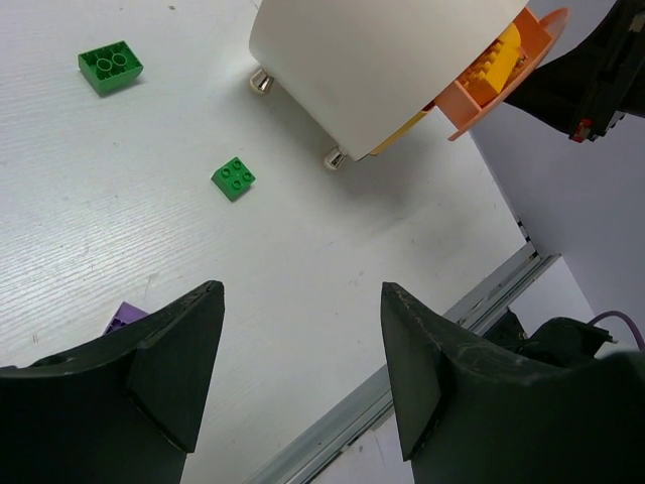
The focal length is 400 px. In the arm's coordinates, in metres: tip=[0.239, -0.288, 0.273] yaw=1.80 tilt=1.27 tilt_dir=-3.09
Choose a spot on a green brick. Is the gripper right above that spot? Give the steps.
Green brick: pixel (111, 66)
Going straight down, the gripper lands at: (170, 345)
Offset right in the picture ≈ -0.093 m
Offset up in the picture ≈ 0.255 m
Picture right, in the arm's axes = (cos(yaw), sin(yaw)) = (cos(1.80), sin(1.80)) = (-0.227, 0.974)
Picture up, in the arm's axes = (-sin(yaw), cos(yaw)) = (-0.974, -0.227)
Move = offset right × picture right + offset up × picture up = -0.093 × (-0.227, 0.974) + 0.255 × (-0.974, -0.227) = (-0.227, -0.148) m
Goal = tip + move = (0.239, -0.288) + (-0.227, -0.148) = (0.012, -0.436) m
Distance to move = √((-0.227)² + (-0.148)²) = 0.271 m
Lined up (within 0.02 m)? 0.271 ≥ 0.02, so no
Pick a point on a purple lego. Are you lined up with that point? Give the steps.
Purple lego: pixel (128, 313)
Going straight down, the gripper lands at: (170, 345)
Offset right in the picture ≈ -0.042 m
Offset up in the picture ≈ 0.024 m
Picture right, in the arm's axes = (cos(yaw), sin(yaw)) = (cos(1.80), sin(1.80)) = (-0.227, 0.974)
Picture up, in the arm's axes = (-sin(yaw), cos(yaw)) = (-0.974, -0.227)
Move = offset right × picture right + offset up × picture up = -0.042 × (-0.227, 0.974) + 0.024 × (-0.974, -0.227) = (-0.014, -0.046) m
Goal = tip + move = (0.239, -0.288) + (-0.014, -0.046) = (0.225, -0.334) m
Distance to move = √((-0.014)² + (-0.046)²) = 0.048 m
Lined up (within 0.02 m)? 0.048 ≥ 0.02, so no
